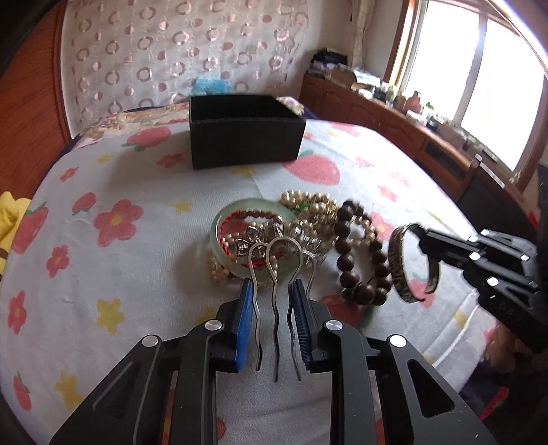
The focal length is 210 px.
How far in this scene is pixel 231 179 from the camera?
0.21 meters

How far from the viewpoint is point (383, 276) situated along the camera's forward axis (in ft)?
0.48

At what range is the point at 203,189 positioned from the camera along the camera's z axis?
7.61 inches

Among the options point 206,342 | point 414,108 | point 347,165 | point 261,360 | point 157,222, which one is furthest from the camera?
point 414,108

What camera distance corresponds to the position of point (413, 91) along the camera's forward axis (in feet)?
3.44

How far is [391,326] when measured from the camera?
0.13 metres

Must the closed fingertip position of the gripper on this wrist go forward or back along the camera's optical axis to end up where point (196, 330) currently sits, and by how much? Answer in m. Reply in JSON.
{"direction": "back", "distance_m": 0.059}

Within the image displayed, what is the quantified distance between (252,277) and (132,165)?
0.21 meters

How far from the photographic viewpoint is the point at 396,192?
0.25 metres

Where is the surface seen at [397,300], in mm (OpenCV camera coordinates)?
(103, 55, 146)

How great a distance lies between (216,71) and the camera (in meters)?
1.49

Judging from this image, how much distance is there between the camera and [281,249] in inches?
5.44

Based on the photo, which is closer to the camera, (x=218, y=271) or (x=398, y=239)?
(x=398, y=239)

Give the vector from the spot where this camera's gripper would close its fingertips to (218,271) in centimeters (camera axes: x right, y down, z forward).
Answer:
(-3.7, -0.9, 0.5)

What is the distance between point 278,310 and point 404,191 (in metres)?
0.26

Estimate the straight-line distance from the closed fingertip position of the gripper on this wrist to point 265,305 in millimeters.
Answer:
13

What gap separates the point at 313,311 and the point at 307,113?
140.7 cm

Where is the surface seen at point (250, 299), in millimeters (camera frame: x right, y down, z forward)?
(-12, 33, 101)

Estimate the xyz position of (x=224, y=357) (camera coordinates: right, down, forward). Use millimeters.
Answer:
(-18, 44, 64)

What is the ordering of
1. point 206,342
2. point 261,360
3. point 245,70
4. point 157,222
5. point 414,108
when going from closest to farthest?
point 206,342 < point 261,360 < point 157,222 < point 414,108 < point 245,70

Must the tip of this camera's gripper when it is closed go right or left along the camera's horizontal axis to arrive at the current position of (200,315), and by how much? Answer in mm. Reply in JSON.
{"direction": "left", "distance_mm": 45}

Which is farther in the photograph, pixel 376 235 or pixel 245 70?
pixel 245 70

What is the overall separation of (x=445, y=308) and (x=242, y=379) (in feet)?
0.63

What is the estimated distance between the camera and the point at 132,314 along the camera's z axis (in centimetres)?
10.8

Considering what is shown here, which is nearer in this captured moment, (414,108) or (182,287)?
(182,287)

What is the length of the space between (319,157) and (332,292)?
0.20 meters

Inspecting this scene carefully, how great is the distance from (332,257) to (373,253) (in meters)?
0.04
